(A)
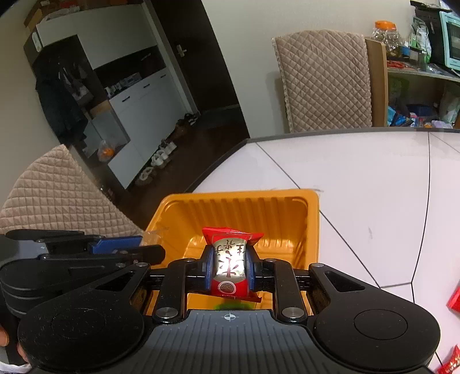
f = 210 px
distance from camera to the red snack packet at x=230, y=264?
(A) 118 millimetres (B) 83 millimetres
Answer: (A)
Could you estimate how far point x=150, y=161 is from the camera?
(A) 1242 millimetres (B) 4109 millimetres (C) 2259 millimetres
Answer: (C)
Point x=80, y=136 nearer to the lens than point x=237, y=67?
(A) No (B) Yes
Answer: (A)
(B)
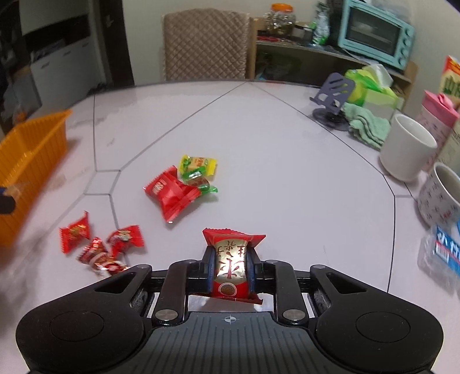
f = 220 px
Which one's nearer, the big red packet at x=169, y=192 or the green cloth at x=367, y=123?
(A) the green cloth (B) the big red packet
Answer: (B)
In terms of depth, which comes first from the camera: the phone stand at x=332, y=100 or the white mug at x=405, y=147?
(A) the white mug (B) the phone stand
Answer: (A)
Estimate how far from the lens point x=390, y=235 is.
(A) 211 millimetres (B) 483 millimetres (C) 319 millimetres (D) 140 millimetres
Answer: (A)
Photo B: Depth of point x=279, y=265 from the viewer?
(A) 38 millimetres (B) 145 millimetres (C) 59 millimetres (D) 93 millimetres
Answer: (D)
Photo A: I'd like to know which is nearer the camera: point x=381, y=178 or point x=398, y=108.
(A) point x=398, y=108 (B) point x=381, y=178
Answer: (B)
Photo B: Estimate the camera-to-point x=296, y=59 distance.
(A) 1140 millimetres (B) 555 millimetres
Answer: (A)
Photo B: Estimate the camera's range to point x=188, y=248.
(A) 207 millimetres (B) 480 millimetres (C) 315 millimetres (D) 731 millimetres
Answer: (A)
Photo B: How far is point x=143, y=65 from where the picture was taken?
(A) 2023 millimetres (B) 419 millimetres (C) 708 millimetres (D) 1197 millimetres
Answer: (D)
